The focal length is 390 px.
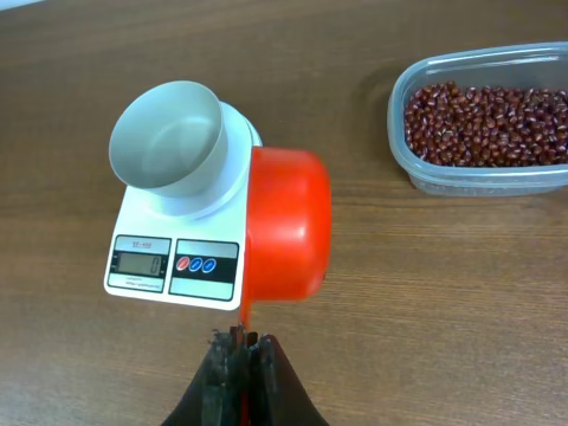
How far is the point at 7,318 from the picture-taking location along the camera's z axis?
41.6 centimetres

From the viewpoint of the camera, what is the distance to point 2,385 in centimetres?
38.6

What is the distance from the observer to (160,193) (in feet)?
1.15

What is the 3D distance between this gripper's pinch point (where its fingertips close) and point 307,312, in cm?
26.3

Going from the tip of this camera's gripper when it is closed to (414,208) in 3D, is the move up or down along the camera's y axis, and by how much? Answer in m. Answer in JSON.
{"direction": "up", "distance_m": 0.039}

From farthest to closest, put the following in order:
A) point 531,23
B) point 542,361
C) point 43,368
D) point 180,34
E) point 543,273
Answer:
1. point 180,34
2. point 531,23
3. point 43,368
4. point 543,273
5. point 542,361

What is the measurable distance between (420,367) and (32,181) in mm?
508

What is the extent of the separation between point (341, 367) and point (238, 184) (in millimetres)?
190

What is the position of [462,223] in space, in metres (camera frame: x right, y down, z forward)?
(0.156, 0.009, 0.351)

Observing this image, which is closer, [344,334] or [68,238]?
[344,334]

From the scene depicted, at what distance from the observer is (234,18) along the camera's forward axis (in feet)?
1.71

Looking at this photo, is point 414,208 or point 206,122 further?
point 206,122

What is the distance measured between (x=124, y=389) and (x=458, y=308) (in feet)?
1.02

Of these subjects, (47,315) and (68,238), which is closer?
(47,315)

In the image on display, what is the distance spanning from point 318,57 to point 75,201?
0.35m

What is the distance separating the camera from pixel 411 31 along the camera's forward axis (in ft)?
1.46

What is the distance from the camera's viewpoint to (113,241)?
39.8 cm

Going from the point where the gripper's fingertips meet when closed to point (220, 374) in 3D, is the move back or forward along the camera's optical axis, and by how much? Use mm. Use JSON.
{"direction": "back", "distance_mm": 25}

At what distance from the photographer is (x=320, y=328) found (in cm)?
34.2

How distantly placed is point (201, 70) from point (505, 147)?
36.1 cm

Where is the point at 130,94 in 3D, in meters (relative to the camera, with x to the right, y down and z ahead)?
(-0.211, -0.163, 0.510)

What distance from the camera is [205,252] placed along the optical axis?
371 millimetres

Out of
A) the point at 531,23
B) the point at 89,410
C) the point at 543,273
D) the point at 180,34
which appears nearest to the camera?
the point at 543,273

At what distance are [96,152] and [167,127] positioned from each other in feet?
0.46

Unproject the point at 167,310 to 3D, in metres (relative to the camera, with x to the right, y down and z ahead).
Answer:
(-0.118, 0.098, 0.378)

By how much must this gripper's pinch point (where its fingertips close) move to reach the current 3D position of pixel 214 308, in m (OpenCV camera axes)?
(-0.057, 0.055, 0.262)

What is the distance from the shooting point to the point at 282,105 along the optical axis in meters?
0.45
